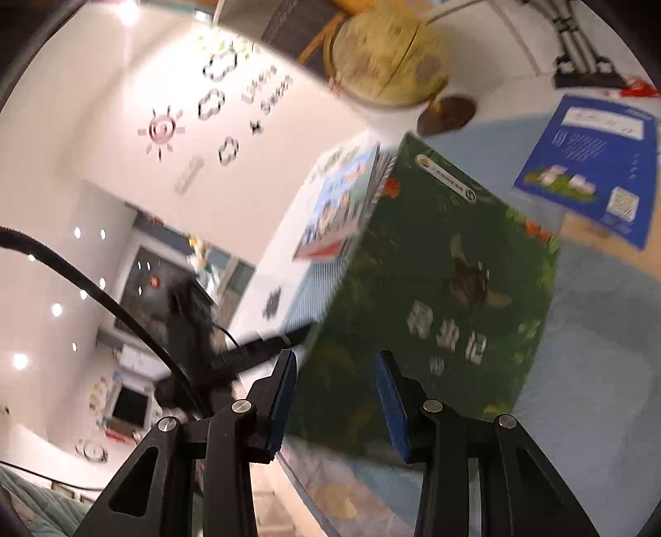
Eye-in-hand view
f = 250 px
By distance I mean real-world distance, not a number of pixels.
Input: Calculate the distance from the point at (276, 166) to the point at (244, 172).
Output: ~23.2 centimetres
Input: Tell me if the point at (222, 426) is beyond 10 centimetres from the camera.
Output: no
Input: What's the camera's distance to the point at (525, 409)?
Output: ~13.7 centimetres
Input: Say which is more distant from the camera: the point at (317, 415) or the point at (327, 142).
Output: the point at (327, 142)
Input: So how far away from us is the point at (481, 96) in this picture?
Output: ~31.5 centimetres
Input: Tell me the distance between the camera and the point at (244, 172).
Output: ~151.7 centimetres
